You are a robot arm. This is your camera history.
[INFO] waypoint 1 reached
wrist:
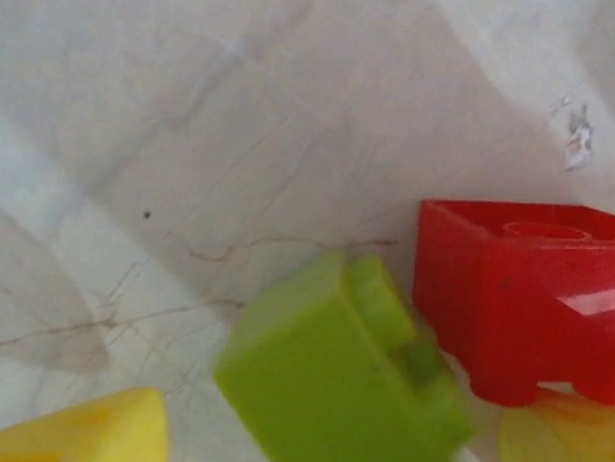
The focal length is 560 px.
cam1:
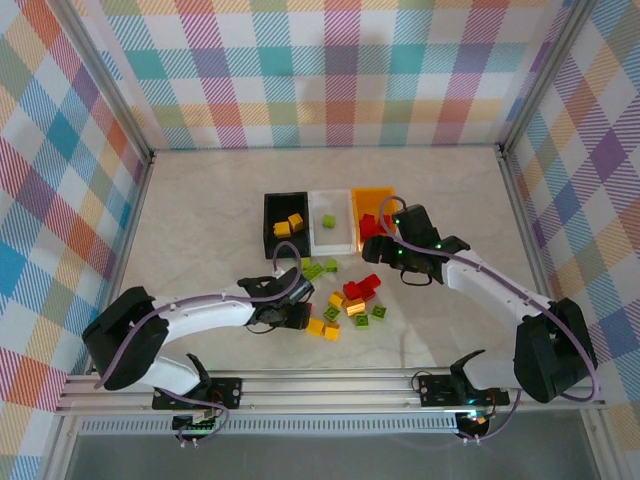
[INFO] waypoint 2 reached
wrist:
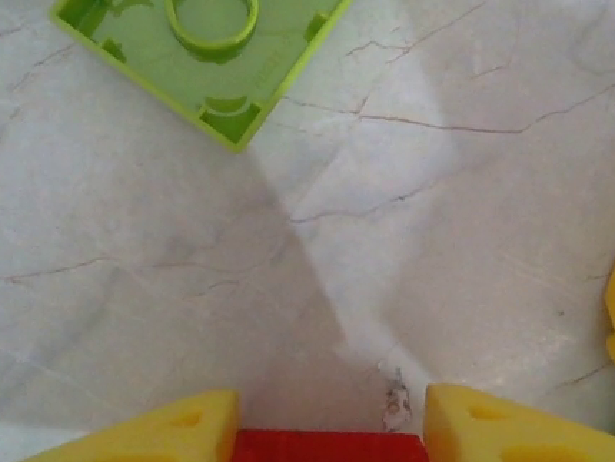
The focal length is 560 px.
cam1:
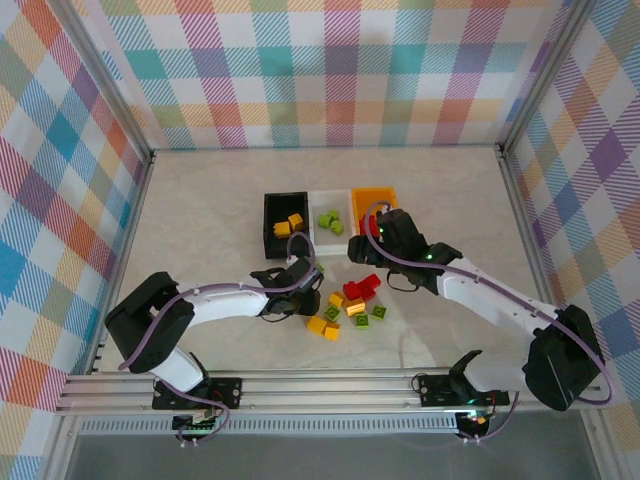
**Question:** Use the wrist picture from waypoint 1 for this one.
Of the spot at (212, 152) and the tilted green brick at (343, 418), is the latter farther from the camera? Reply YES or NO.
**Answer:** NO

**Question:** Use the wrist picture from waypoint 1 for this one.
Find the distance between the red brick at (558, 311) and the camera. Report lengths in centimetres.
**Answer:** Around 7.1 centimeters.

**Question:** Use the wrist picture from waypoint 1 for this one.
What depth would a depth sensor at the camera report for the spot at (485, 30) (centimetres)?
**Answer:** That's 9.4 centimeters.

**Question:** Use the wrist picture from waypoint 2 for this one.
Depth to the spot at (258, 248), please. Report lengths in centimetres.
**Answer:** Maybe 9.6 centimeters.

